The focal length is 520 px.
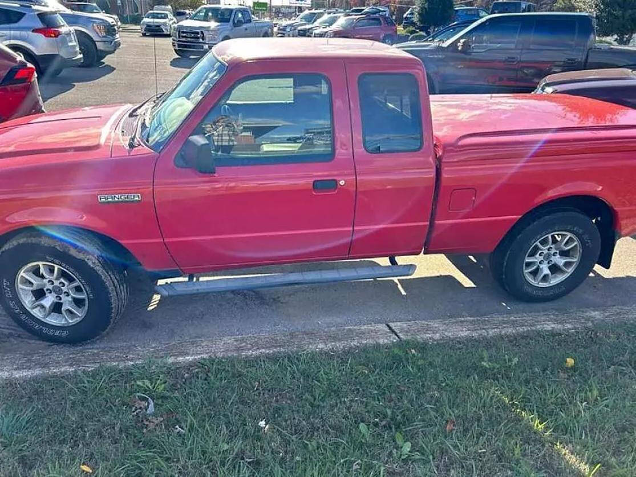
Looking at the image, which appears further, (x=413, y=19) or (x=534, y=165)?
(x=413, y=19)

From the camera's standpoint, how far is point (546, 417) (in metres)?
2.89

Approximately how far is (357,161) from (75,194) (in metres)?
1.78

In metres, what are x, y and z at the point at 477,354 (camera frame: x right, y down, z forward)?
(1.04, 0.76, 3.38)

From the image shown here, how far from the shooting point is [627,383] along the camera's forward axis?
3164mm

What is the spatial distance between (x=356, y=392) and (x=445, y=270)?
6.81ft

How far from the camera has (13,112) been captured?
20.9 ft

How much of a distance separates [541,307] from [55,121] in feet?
13.6

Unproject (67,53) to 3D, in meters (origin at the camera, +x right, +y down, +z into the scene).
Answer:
(-5.73, -4.22, 11.77)

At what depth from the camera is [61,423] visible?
8.96 ft

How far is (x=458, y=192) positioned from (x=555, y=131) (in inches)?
36.1

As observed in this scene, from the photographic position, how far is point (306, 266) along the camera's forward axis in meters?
4.62

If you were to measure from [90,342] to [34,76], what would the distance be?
180 inches

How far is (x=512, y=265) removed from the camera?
4.02 m

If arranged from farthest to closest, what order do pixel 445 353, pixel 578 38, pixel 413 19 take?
pixel 413 19
pixel 578 38
pixel 445 353

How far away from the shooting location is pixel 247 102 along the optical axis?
3.34 metres

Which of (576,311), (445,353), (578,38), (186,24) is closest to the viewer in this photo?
(445,353)

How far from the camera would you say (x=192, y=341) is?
3.54 metres

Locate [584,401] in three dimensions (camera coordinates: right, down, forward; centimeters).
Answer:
(156, 95, 301)

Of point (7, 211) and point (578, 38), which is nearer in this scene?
point (7, 211)

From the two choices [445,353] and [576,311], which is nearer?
[445,353]

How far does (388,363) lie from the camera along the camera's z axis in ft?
10.7

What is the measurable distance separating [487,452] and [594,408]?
2.55ft
